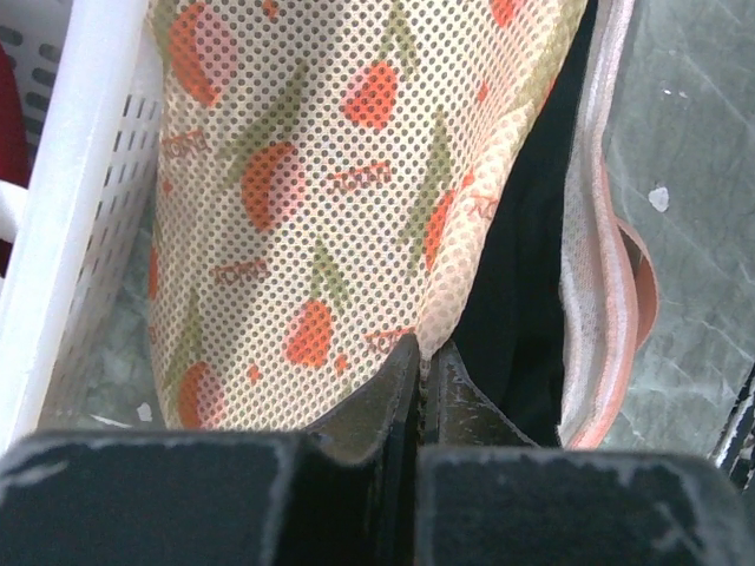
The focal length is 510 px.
From the fingertips, the distance to the white basket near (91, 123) comes to 0.097 m.
From the fingertips, the distance to the bag near (352, 111) comes to 0.080 m.
